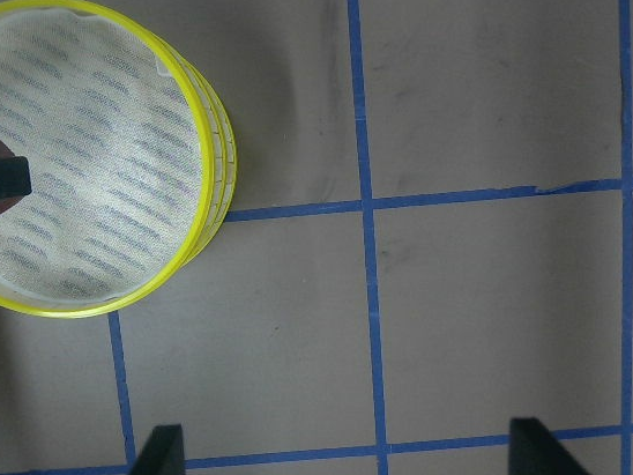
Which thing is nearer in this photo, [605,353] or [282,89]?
[282,89]

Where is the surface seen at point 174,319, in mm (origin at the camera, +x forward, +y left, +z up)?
(502, 133, -77)

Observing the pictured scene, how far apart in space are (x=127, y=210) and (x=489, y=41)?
1.114 ft

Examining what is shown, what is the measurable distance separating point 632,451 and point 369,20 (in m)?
0.48

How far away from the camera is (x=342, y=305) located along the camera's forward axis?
1.650 feet

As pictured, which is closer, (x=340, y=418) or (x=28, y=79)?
(x=28, y=79)

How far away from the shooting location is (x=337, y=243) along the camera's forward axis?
49.4 cm

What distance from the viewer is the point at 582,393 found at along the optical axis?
0.52 meters

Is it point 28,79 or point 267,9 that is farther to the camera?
point 267,9

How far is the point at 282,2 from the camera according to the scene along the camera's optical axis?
0.46 m

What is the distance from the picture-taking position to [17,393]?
509 millimetres

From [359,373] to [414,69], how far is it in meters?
0.28

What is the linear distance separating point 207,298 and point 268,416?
0.426ft

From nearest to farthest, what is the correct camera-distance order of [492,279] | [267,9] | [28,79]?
1. [28,79]
2. [267,9]
3. [492,279]

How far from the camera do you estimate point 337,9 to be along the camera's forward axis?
1.525ft

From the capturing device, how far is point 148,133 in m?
0.39

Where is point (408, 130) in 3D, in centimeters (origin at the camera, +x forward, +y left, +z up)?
(48.1, -8.2, 9.7)

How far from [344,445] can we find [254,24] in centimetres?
40.2

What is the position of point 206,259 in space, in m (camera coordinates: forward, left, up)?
(0.494, 0.102, -0.020)

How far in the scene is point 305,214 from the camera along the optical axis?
490 mm

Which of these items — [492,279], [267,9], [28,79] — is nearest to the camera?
[28,79]

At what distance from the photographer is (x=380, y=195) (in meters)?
0.49

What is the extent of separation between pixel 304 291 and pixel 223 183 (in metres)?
0.14
